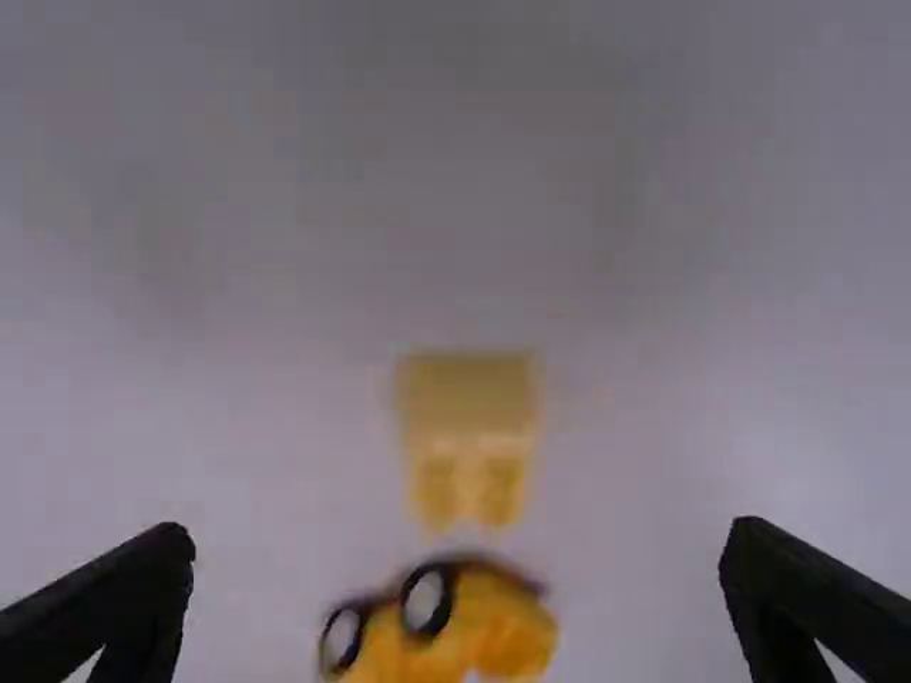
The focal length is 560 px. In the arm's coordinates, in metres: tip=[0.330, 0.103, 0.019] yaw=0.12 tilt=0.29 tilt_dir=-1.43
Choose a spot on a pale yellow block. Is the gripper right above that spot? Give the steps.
Pale yellow block: at (466, 404)
Going straight down, the gripper lands at: (458, 336)
Gap right in the image ≈ 0.002 m
Gap up in the image ≈ -0.018 m
Image right, in the arm's axes = (cos(yaw), sin(yaw)) = (cos(0.12), sin(0.12)) = (0.993, 0.120)
Image up, in the arm's axes = (-sin(yaw), cos(yaw)) = (-0.120, 0.993)
Move = gap right * image right + gap up * image up = 0.002 * (0.993, 0.120) + (-0.018) * (-0.120, 0.993) = (0.004, -0.018) m
Goal = tip + move = (0.330, 0.103) + (0.004, -0.018) = (0.334, 0.085) m
Distance to move = sqrt(0.004^2 + (-0.018)^2) = 0.018 m
Lined up (within 0.02 m)? 0.018 < 0.02, so yes
